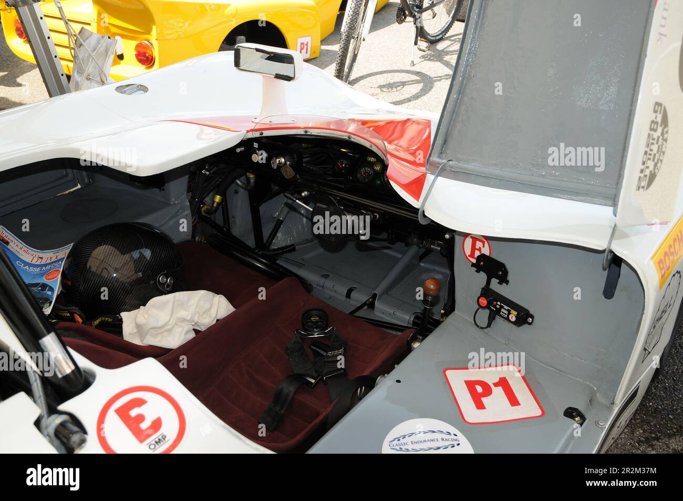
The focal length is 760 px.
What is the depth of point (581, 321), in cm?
148.9
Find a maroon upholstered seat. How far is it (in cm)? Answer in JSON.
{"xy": [262, 363], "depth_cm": 197.1}
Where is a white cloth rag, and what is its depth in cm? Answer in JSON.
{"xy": [174, 318], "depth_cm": 190.6}
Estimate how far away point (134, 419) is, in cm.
129.9
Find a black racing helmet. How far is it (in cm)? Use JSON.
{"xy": [120, 269], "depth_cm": 188.4}
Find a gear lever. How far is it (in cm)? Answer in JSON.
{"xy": [426, 309], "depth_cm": 178.9}
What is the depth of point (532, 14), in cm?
136.7
